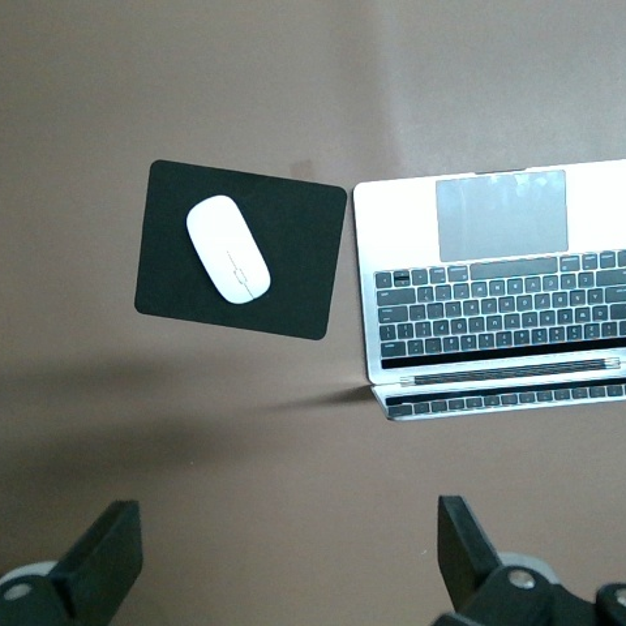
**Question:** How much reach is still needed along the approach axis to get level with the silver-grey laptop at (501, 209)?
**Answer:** 36.8 centimeters

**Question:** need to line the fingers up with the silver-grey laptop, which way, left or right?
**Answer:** right

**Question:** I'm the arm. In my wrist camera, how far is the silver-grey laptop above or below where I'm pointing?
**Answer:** 14.3 centimeters up

